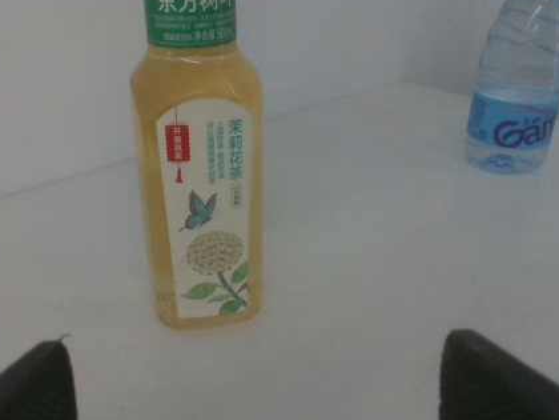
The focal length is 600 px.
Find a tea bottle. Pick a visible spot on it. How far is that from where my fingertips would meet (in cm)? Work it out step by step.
Where the fingertips would meet: pixel (259, 374), depth: about 11.9 cm
Tea bottle: pixel (197, 187), depth: about 27.9 cm
Forward = object depth - fingertip depth = 27.9 - 11.9 = 16.0 cm
Right of the fingertips: about -2.4 cm
Down from the fingertips: about -4.8 cm
Total distance = sqrt(forward^2 + right^2 + down^2) = sqrt(16.0^2 + (-2.4)^2 + (-4.8)^2) = 16.9 cm
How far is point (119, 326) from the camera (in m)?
0.33
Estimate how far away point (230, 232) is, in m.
0.30
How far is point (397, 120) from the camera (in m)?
0.60
